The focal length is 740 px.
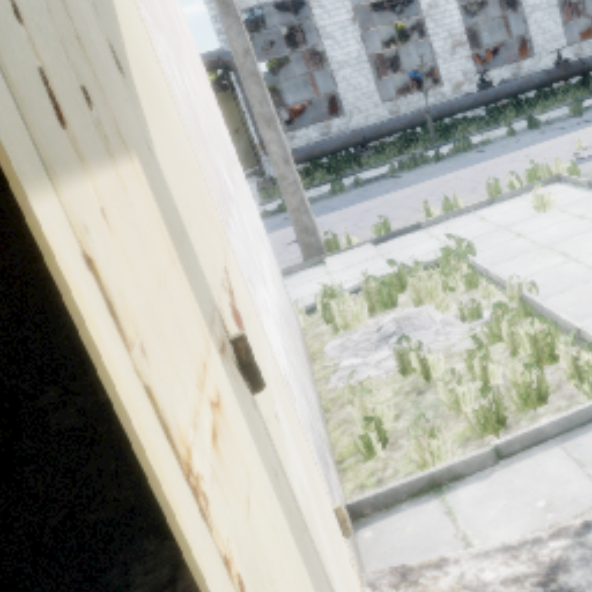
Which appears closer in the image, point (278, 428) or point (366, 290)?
point (278, 428)

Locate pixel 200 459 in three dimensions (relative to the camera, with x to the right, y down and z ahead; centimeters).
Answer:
(-16, 30, 146)

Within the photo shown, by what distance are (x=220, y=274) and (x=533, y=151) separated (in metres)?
17.4

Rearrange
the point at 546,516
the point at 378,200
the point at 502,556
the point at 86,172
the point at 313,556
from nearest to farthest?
1. the point at 86,172
2. the point at 313,556
3. the point at 502,556
4. the point at 546,516
5. the point at 378,200

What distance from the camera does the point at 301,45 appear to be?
4762 centimetres

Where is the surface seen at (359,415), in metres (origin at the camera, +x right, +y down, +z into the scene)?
(0.62, 1.08, 6.84)

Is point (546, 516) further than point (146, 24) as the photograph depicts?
Yes

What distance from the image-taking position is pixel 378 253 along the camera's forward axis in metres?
13.5

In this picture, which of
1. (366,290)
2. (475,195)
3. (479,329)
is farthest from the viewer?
(475,195)

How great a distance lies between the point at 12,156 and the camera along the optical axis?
106cm

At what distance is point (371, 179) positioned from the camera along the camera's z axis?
2290cm

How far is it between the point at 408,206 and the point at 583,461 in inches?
484

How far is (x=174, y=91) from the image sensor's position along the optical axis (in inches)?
160

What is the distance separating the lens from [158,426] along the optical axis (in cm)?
126

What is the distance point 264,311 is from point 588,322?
13.6 feet

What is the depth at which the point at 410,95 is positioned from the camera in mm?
31783

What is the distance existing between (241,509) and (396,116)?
1120 inches

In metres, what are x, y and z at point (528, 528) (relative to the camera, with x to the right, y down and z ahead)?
(1.53, 1.53, 4.71)

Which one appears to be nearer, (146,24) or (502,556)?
(146,24)

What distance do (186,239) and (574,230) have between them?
31.1 ft

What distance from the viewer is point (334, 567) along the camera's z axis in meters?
3.11

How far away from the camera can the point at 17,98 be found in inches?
46.2

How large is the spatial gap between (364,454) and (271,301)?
1620 mm
